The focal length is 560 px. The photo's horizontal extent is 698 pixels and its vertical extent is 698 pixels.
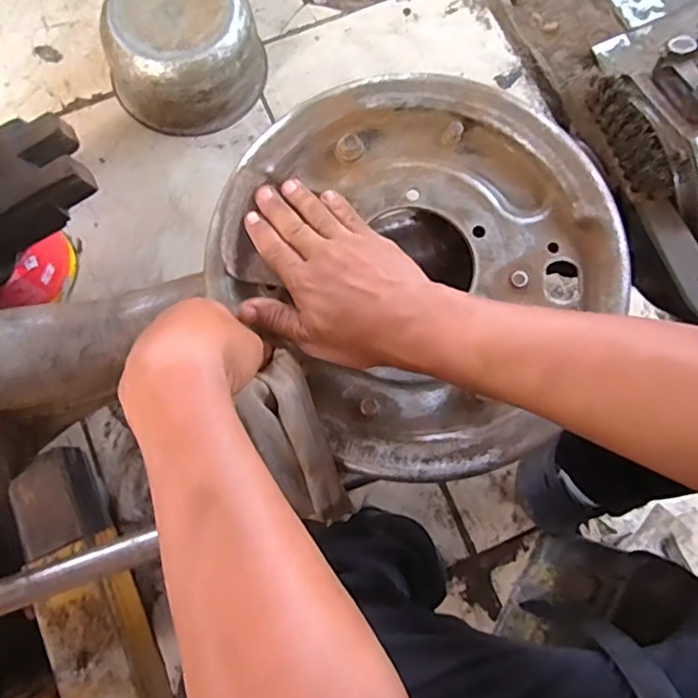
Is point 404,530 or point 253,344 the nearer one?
point 253,344

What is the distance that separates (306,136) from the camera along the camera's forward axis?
0.422 metres

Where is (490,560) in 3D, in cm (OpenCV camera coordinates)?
(17.6, 26.4, 73.7)

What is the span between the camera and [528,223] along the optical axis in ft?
1.390

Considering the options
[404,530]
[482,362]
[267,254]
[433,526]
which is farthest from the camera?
[433,526]

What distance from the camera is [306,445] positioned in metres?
0.377

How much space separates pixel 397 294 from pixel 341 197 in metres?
0.113

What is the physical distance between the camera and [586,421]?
304mm

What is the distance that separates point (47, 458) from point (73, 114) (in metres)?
0.519

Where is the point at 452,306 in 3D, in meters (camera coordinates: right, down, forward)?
(0.060, -0.026, 0.333)

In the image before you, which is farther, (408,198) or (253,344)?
(408,198)

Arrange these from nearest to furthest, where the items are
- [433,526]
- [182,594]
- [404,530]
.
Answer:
1. [182,594]
2. [404,530]
3. [433,526]

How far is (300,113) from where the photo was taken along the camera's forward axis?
0.423m

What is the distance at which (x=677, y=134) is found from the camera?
1.407 ft

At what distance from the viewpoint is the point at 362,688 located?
0.240m

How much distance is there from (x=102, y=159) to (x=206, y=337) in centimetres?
64.4

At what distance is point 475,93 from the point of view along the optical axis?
1.403ft

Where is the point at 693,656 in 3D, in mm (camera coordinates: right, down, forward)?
(223, 199, 394)

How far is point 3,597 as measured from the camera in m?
0.369

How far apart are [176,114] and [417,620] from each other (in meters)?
0.708

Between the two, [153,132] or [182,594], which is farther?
[153,132]

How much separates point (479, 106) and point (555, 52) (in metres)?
0.581

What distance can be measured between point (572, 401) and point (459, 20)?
79.4 centimetres
